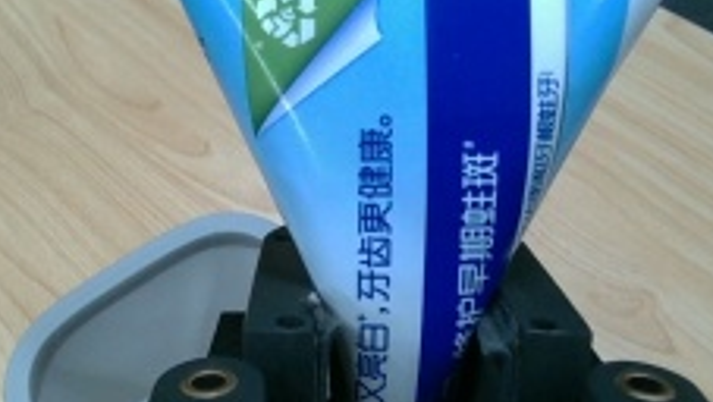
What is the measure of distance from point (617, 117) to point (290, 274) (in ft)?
0.945

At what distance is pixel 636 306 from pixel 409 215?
0.232 meters

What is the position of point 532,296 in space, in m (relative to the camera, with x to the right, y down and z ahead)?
(0.021, 0.012, 0.084)

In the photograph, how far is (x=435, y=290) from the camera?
81 mm

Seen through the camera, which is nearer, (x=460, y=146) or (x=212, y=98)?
(x=460, y=146)

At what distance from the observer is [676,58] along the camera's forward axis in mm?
362

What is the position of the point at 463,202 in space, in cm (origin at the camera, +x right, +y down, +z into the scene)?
(1.2, 0.0, 7.8)

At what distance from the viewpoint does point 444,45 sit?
7.2 centimetres

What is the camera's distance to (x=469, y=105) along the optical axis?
7.4cm

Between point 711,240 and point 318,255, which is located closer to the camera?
point 318,255

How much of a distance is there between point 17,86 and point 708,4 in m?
1.332

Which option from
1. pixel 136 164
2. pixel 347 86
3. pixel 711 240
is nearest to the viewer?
pixel 347 86

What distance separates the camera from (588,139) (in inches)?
13.02

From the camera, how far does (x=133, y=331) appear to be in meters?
0.168

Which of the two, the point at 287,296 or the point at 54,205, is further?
the point at 54,205

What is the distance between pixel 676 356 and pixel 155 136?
25.1 centimetres

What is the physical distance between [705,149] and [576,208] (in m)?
0.074

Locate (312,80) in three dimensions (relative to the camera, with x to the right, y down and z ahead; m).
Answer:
(-0.005, -0.013, 0.073)

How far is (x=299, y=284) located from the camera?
8.7 cm

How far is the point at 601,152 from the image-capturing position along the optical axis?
0.326 meters

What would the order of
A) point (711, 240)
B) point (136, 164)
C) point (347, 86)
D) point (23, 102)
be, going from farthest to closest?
point (23, 102)
point (136, 164)
point (711, 240)
point (347, 86)

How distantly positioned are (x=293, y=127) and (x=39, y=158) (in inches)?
11.39

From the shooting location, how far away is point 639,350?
0.878ft
